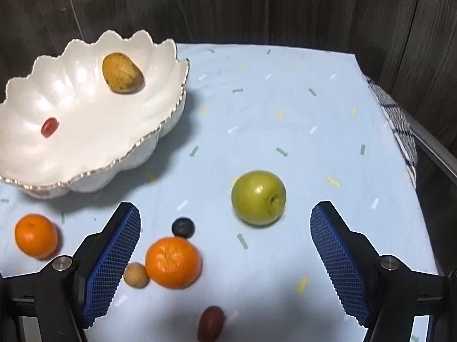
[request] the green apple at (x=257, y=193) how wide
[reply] Roughly 5 centimetres
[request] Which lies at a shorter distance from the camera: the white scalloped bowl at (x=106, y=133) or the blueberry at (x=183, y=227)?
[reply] The blueberry
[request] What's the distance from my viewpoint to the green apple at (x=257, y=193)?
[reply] Roughly 23 centimetres
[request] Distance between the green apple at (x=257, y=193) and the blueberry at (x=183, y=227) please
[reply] Roughly 7 centimetres
